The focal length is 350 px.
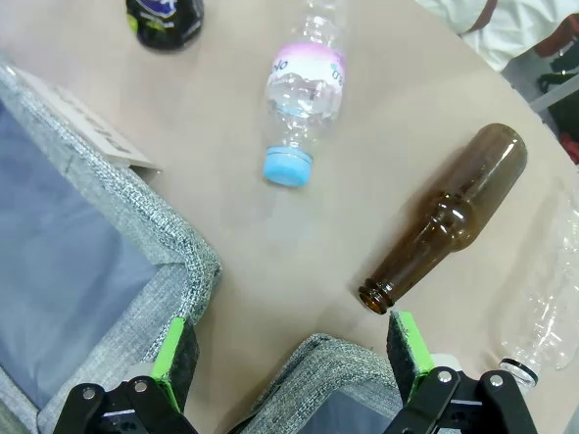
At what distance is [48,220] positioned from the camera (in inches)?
8.88

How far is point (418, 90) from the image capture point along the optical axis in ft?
0.97

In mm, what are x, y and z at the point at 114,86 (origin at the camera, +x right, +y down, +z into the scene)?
(-141, -107, 252)

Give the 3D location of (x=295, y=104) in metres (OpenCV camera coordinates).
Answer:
(0.004, -0.079, 0.243)

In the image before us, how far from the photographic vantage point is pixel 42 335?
0.21 m

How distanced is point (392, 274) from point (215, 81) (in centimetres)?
19.8

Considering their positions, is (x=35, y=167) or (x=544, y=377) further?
(x=544, y=377)

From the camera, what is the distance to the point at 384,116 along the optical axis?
285 millimetres

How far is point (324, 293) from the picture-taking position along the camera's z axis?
25.3 cm

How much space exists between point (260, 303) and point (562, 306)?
315mm

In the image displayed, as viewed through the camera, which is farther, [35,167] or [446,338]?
[446,338]

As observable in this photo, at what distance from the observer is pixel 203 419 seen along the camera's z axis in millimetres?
224

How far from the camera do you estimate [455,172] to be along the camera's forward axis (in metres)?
0.25

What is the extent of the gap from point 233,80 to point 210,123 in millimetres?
42

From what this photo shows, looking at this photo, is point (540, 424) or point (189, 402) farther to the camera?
point (540, 424)

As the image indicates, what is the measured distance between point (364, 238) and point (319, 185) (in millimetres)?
52

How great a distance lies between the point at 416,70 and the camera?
11.78 inches
